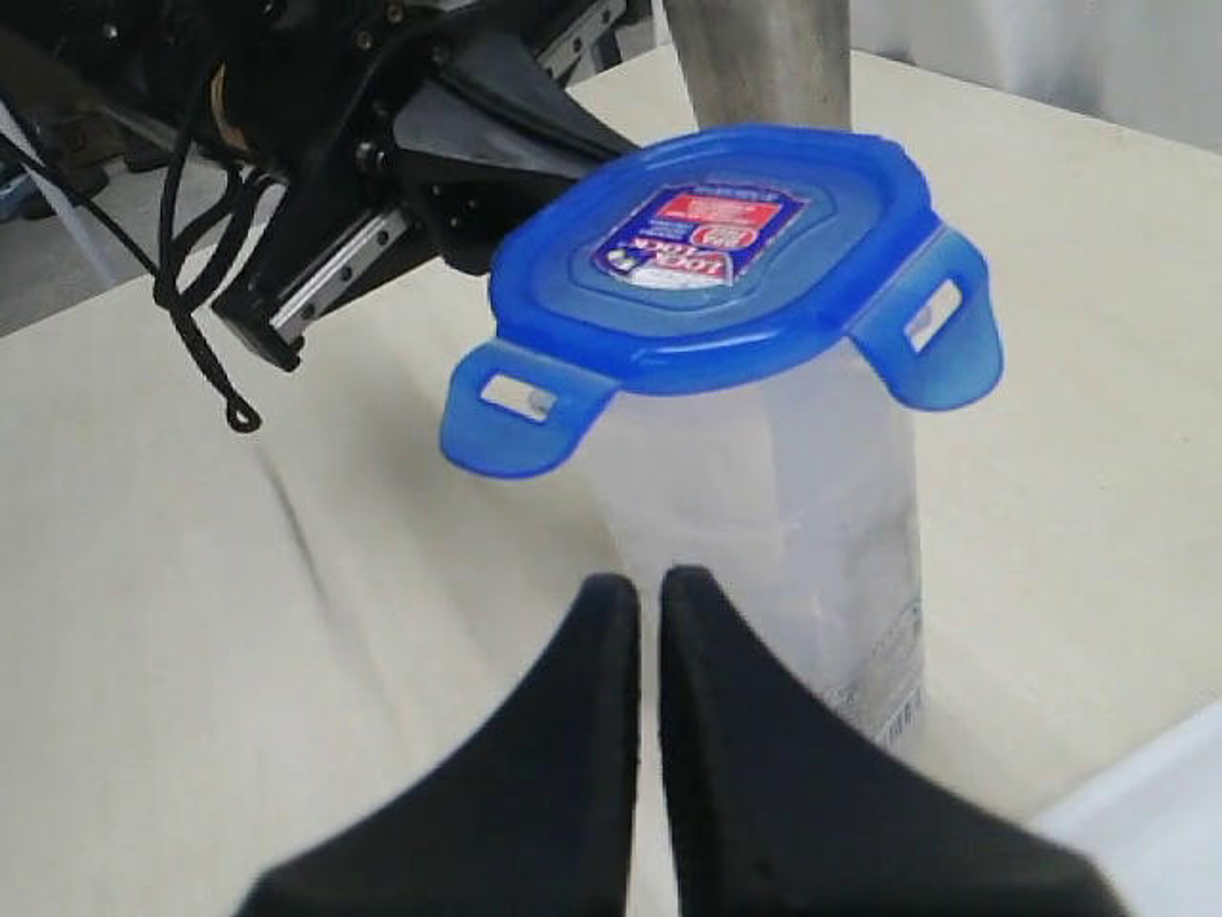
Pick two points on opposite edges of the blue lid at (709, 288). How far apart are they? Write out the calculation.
Actual size ≈ 8.7 cm
Opposite edges: (497, 322), (972, 246)
Size in the image = √((972 - 497)² + (322 - 246)²) = 481 px
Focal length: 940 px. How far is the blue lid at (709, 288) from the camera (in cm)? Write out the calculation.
Depth = focal length × actual size / size in the image = 940 × 8.7 / 481 = 17.0 cm
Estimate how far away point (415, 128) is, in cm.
24.6
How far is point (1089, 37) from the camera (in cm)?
56.4
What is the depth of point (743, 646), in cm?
9.4
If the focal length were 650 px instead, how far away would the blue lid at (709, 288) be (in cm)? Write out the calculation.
Depth = focal length × actual size / size in the image = 650 × 8.7 / 481 = 11.8 cm
